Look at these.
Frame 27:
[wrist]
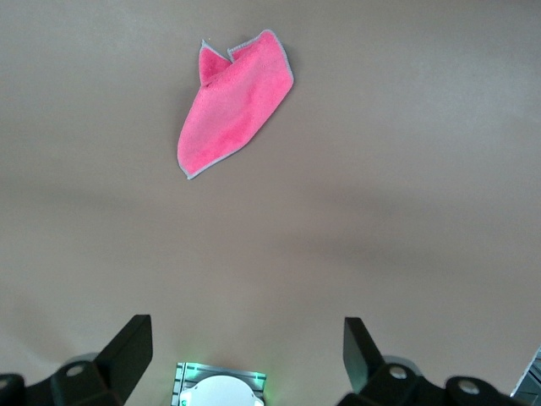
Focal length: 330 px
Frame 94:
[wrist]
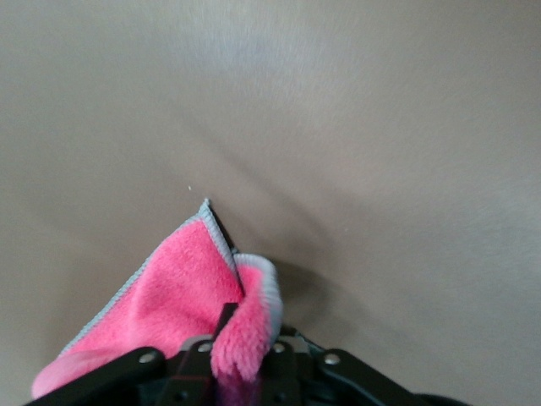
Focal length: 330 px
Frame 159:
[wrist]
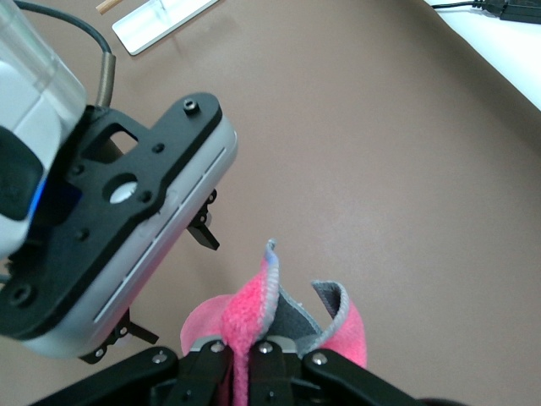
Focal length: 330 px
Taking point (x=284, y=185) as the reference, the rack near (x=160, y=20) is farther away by 6.3 inches.
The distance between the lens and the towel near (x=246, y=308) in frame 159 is 5.2 inches.
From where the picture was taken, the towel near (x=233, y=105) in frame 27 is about 19.8 inches away.
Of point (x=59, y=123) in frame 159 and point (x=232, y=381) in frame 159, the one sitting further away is point (x=59, y=123) in frame 159.
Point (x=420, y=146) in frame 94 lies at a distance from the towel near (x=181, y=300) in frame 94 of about 5.4 inches.
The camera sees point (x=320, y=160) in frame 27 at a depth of 22.6 inches.
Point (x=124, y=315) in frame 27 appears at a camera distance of 26.1 inches.
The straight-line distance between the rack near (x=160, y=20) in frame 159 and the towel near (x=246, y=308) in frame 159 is 29.5 inches.
